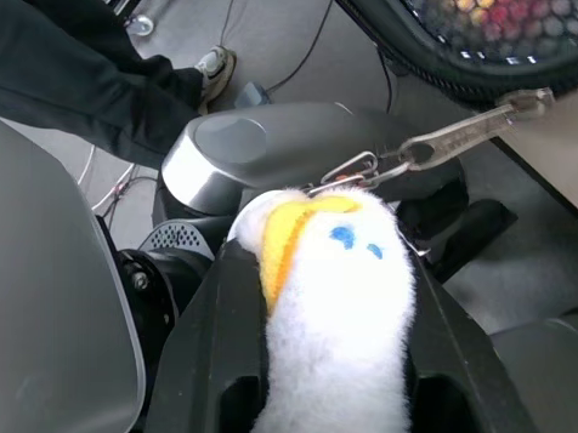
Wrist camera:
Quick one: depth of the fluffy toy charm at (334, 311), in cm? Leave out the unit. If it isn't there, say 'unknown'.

6.6

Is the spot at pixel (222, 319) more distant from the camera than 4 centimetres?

Yes

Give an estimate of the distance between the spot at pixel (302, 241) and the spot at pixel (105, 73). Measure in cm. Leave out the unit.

87.6

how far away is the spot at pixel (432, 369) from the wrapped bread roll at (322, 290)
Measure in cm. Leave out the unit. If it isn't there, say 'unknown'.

unknown

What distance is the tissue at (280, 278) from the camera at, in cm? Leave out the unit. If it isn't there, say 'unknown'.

unknown

